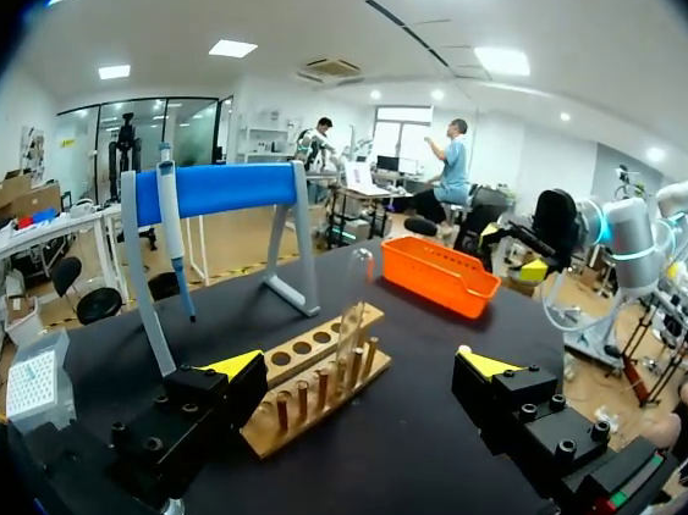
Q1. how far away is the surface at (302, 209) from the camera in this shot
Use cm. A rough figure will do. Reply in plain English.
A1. The depth is 43cm.

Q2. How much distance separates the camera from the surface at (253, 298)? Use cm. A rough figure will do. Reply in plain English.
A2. About 51cm from the camera.

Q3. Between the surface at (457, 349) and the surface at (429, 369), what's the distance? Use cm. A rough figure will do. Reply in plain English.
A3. About 8cm.

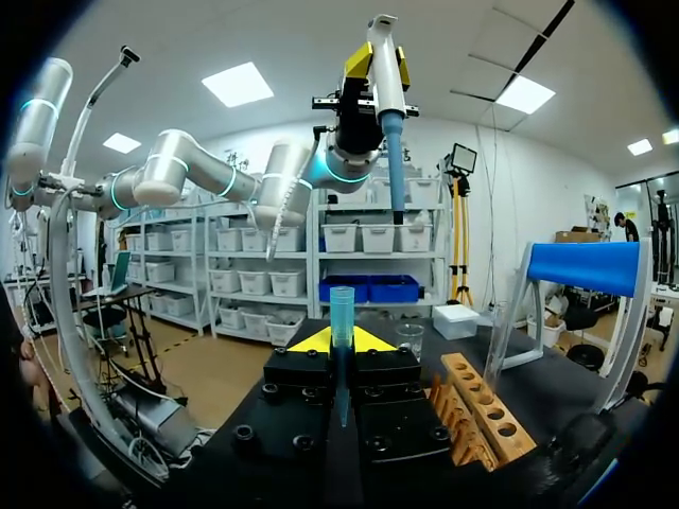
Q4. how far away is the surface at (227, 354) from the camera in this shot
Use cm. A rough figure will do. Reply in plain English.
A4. The depth is 172cm.

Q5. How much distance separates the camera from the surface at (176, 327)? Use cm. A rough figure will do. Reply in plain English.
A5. About 212cm from the camera.

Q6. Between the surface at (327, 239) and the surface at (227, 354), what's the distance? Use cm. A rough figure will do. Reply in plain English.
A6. About 144cm.

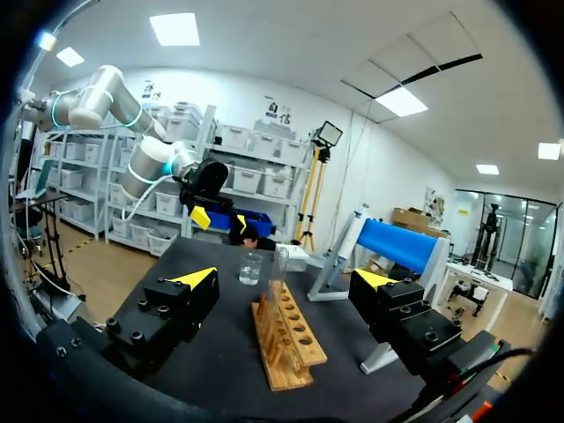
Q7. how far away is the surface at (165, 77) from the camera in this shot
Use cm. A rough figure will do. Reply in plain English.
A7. The depth is 185cm.

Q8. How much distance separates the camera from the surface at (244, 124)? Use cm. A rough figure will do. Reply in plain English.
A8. About 230cm from the camera.

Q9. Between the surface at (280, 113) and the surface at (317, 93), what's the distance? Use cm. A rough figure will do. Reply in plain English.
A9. About 70cm.

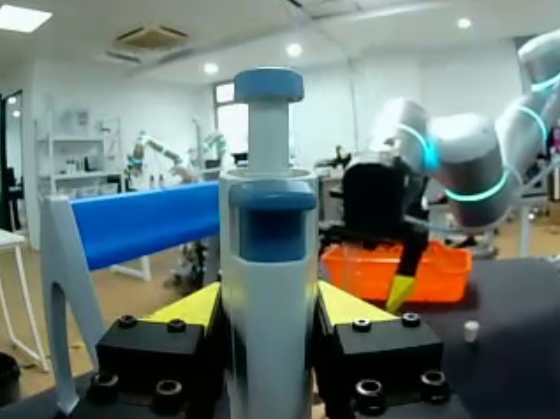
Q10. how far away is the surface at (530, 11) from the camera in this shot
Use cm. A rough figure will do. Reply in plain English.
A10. The depth is 329cm.

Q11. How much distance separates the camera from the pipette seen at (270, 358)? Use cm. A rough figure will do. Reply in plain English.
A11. About 9cm from the camera.

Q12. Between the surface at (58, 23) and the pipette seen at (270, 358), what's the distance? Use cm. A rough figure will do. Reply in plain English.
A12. About 423cm.

